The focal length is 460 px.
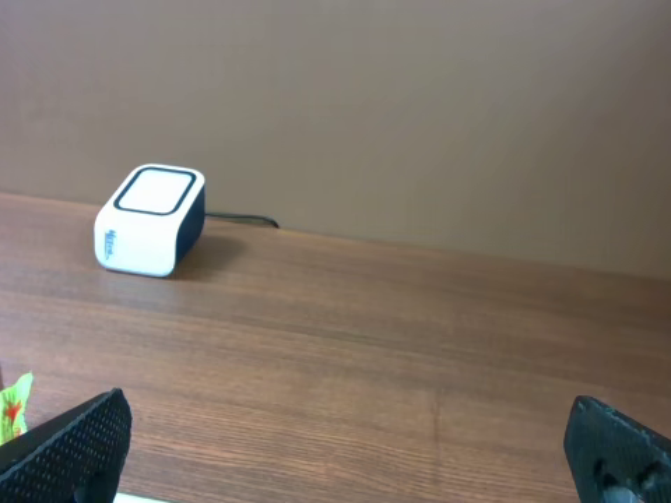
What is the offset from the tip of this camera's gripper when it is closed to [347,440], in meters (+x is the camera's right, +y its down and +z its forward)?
(0.006, 0.099, 0.224)

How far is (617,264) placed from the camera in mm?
614

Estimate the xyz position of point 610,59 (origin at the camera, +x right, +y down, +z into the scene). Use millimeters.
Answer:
(316, -221, 507)

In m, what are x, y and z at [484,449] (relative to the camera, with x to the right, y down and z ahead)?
(0.107, 0.142, 0.322)

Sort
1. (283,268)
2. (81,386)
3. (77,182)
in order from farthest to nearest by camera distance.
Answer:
(77,182) > (283,268) > (81,386)

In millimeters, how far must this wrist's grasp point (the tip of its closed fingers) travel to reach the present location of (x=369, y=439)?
248

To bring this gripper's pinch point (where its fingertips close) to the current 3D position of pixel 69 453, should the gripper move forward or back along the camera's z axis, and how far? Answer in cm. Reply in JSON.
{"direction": "back", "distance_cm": 1.9}

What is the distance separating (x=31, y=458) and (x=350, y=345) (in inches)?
14.16

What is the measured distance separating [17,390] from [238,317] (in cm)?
18.7

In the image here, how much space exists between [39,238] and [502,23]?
1.954 feet

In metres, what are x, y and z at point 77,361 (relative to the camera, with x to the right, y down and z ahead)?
(-0.205, 0.087, 0.365)

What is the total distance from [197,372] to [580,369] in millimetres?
343

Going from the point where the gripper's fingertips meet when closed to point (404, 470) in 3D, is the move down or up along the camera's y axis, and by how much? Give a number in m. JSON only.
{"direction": "down", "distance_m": 0.111}

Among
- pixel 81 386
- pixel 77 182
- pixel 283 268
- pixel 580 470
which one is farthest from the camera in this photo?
pixel 77 182

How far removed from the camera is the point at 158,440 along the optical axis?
304 mm

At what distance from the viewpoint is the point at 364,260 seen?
0.576 metres

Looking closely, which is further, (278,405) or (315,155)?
(315,155)

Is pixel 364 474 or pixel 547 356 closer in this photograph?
pixel 364 474

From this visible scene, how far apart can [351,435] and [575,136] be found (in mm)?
454

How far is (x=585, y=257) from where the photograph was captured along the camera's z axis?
2.014 ft

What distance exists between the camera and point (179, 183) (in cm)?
52.5

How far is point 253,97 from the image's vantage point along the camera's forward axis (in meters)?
0.571

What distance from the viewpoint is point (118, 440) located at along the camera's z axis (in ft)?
0.302

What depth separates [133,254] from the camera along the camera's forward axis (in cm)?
48.2

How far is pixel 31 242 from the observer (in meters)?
0.535

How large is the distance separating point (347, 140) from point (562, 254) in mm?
335

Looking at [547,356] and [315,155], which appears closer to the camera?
[547,356]
